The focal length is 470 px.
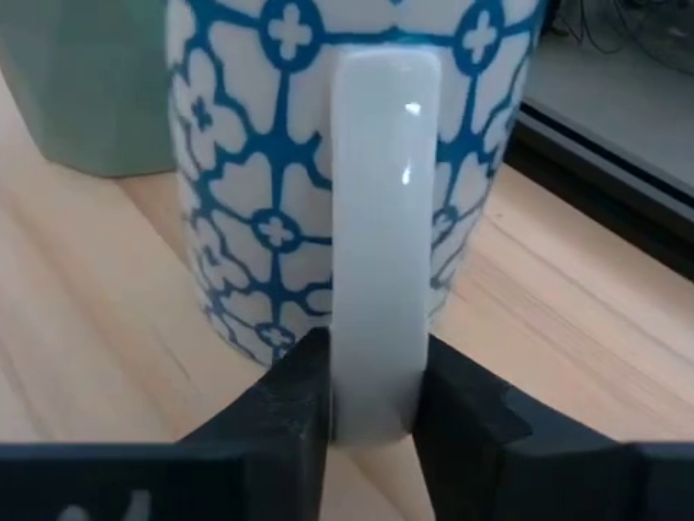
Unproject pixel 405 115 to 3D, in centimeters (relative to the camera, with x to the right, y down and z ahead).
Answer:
(0.9, -2.2, 7.0)

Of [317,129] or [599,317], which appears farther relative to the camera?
[599,317]

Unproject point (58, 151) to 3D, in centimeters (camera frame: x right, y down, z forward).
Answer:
(-10.2, -3.8, 15.9)

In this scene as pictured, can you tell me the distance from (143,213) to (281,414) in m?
0.121

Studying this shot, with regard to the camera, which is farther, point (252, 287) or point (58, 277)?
point (58, 277)

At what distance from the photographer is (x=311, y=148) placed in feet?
0.257

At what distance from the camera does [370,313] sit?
78 mm

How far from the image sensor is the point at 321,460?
0.087 metres

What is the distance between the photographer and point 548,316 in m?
0.154

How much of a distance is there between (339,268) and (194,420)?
0.069 metres

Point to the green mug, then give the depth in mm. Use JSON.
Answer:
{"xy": [86, 87], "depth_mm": 141}

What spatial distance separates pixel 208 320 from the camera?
0.436 feet

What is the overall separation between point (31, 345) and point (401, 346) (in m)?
0.107

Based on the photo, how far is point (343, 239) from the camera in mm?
75

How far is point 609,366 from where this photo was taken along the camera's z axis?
14.5cm

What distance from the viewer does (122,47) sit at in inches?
5.34

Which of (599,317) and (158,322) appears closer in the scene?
(158,322)

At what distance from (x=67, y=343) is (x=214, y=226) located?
0.212 ft
